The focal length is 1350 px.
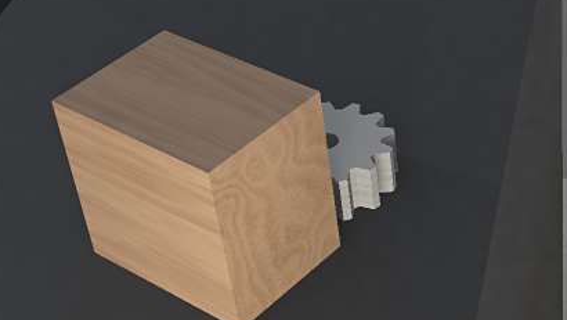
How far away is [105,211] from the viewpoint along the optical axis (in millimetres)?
446

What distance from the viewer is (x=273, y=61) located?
0.55 m

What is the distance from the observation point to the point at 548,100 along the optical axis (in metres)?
0.65

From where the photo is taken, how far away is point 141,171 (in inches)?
16.36

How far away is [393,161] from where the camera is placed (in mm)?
469

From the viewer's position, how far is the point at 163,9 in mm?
597
